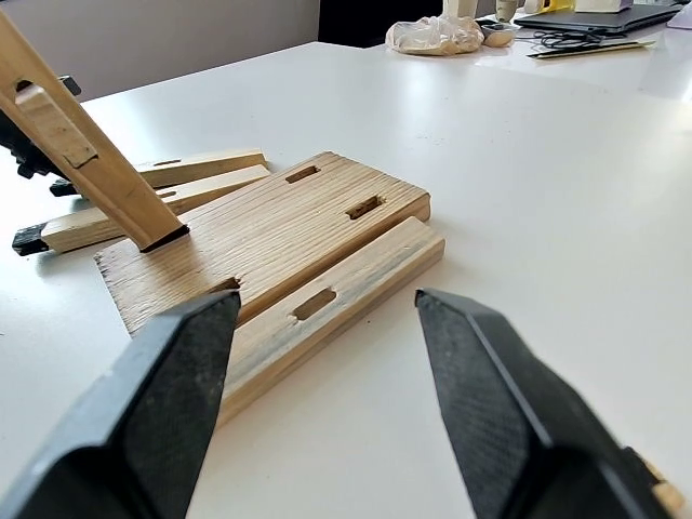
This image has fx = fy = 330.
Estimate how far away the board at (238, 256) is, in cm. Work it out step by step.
True size ≈ 21.1 cm
Edges: (119, 310), (407, 182)
Size in the image = √((407 − 119)² + (310 − 182)²) = 315 px
Depth = focal length × true size ÷ size in the image = 330 × 21.1 ÷ 315 = 22.1 cm
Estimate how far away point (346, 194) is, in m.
0.250
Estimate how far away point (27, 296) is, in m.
0.253
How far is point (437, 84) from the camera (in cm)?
51.1
